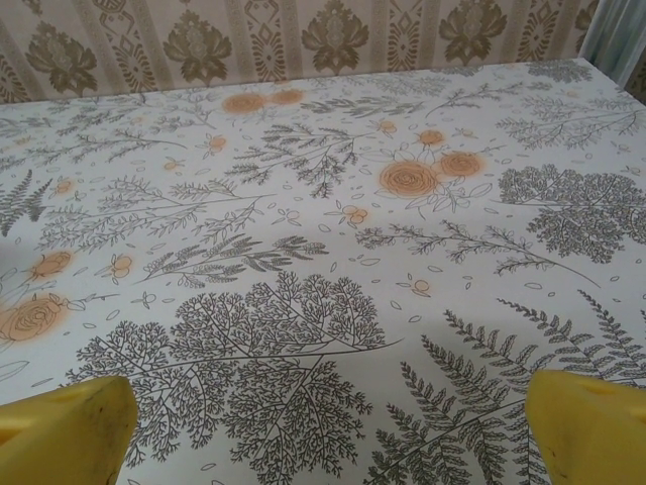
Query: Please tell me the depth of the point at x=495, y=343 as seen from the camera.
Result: I'd say 187 millimeters.
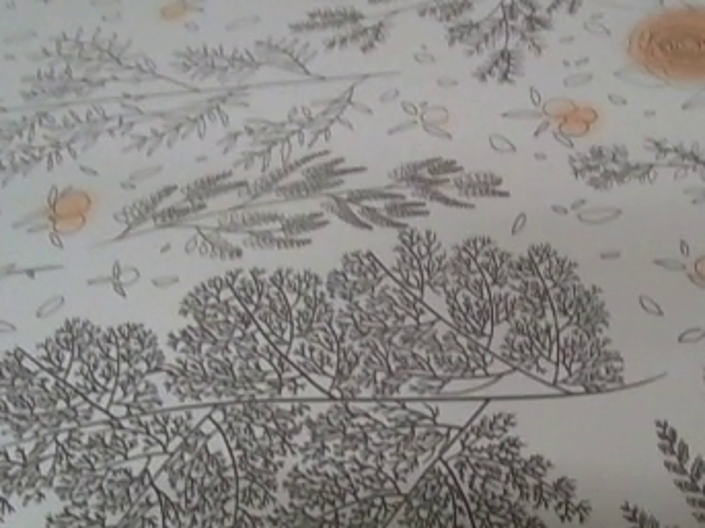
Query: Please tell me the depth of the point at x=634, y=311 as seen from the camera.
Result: I'd say 184 millimeters.
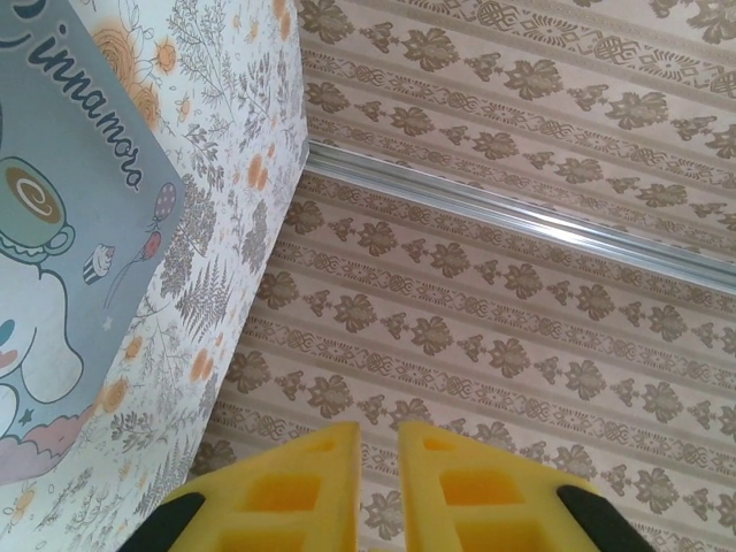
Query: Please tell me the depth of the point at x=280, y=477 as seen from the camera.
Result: I'd say 71 millimeters.
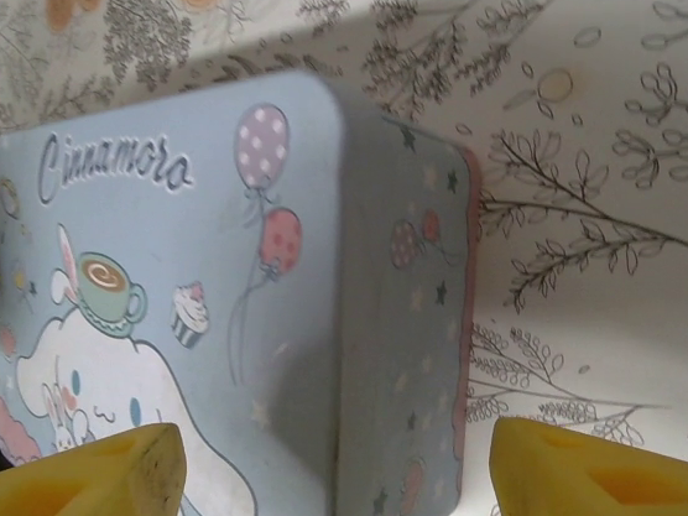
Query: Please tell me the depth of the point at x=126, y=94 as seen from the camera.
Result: I'd say 260 millimeters.
